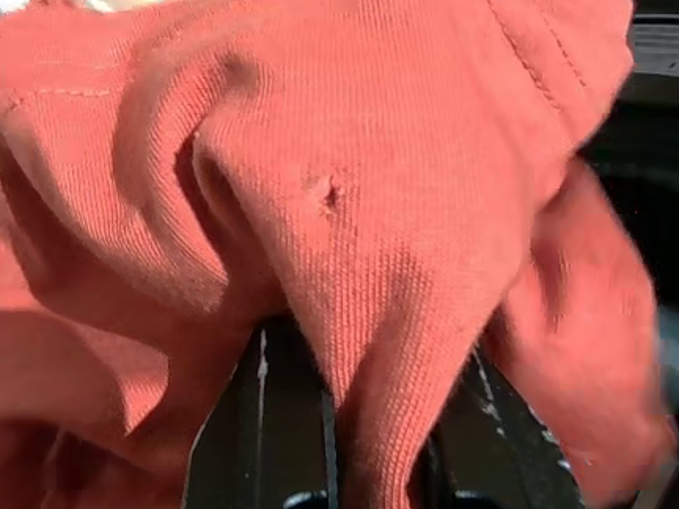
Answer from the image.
If you stretched a string from the coral cloth at 299,162 straight to the surface at 371,212, how long would it be? Tell me briefly.

It's about 1.3 centimeters.

How long would a straight line from the surface at 57,161 to the surface at 10,340 be? Tell me briefly.

About 4.0 centimeters, straight-line.

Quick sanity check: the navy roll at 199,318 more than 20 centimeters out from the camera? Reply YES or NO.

I'd need a view that shows the navy roll, and this one doesn't.

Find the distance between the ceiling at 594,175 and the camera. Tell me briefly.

I don't see any ceiling in this image.

